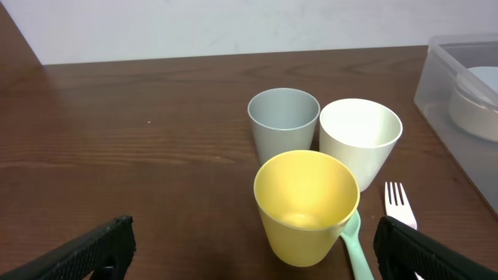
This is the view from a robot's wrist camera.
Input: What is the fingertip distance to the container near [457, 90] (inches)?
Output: The gap between the jaw tips and the container near [457, 90] is about 12.8in.
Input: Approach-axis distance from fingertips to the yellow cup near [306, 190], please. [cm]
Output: Measured along the approach axis, the fingertips are short of the yellow cup near [306, 190] by 12.2cm.
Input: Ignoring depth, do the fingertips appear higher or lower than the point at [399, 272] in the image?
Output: In the image, the fingertips appear higher than the point at [399, 272].
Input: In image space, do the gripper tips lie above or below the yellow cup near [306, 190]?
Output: In the 2D image, the gripper tips are below the yellow cup near [306, 190].
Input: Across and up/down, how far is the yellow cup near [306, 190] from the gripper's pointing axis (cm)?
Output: To line the gripper up with the yellow cup near [306, 190] in its own frame, it should move 5.4cm right and 7.5cm down.
